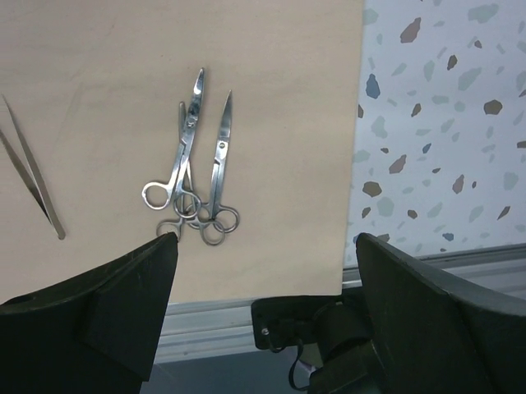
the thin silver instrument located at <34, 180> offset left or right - 21.0 centimetres to the left
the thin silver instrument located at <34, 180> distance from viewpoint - 28.7 centimetres
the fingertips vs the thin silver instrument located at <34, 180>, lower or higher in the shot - lower
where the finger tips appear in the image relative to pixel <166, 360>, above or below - above
